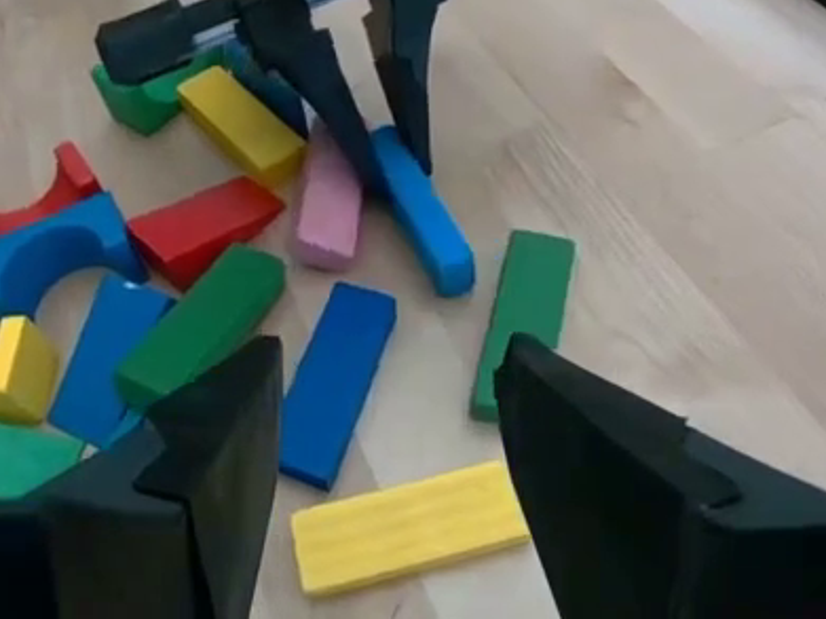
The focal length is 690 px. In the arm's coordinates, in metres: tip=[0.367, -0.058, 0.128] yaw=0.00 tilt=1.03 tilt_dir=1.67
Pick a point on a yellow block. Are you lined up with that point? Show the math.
Yellow block: at (379, 535)
Spot straight below the gripper: (438, 549)
Offset right in the picture: about -0.018 m
Offset up in the picture: about 0.005 m
Picture right, in the arm's axes = (cos(yaw), sin(yaw)) = (cos(0.00), sin(0.00)) = (1.000, 0.000)
Picture up, in the arm's axes = (-sin(yaw), cos(yaw)) = (0.000, 1.000)
Move = offset right * picture right + offset up * picture up = -0.018 * (1.000, 0.000) + 0.005 * (0.000, 1.000) = (-0.018, 0.005) m
Target = tip + move = (0.367, -0.058) + (-0.018, 0.005) = (0.349, -0.053) m
Length of the move = sqrt((-0.018)^2 + 0.005^2) = 0.019 m
Lined up (within 0.02 m)? 0.019 < 0.02, so yes
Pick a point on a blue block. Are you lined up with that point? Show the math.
Blue block: at (336, 372)
Spot straight below the gripper: (438, 549)
Offset right in the picture: about -0.030 m
Offset up in the picture: about 0.060 m
Picture right, in the arm's axes = (cos(yaw), sin(yaw)) = (cos(0.00), sin(0.00)) = (1.000, 0.000)
Picture up, in the arm's axes = (-sin(yaw), cos(yaw)) = (0.000, 1.000)
Move = offset right * picture right + offset up * picture up = -0.030 * (1.000, 0.000) + 0.060 * (0.000, 1.000) = (-0.030, 0.060) m
Target = tip + move = (0.367, -0.058) + (-0.030, 0.060) = (0.337, 0.002) m
Length of the move = sqrt((-0.030)^2 + 0.060^2) = 0.067 m
Lined up (within 0.02 m)? 0.067 >= 0.02, so no
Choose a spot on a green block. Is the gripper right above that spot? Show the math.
Green block: at (537, 260)
Spot straight below the gripper: (438, 549)
Offset right in the picture: about 0.046 m
Offset up in the picture: about 0.099 m
Picture right, in the arm's axes = (cos(yaw), sin(yaw)) = (cos(0.00), sin(0.00)) = (1.000, 0.000)
Picture up, in the arm's axes = (-sin(yaw), cos(yaw)) = (0.000, 1.000)
Move = offset right * picture right + offset up * picture up = 0.046 * (1.000, 0.000) + 0.099 * (0.000, 1.000) = (0.046, 0.099) m
Target = tip + move = (0.367, -0.058) + (0.046, 0.099) = (0.413, 0.041) m
Length of the move = sqrt(0.046^2 + 0.099^2) = 0.109 m
Lined up (within 0.02 m)? 0.109 >= 0.02, so no
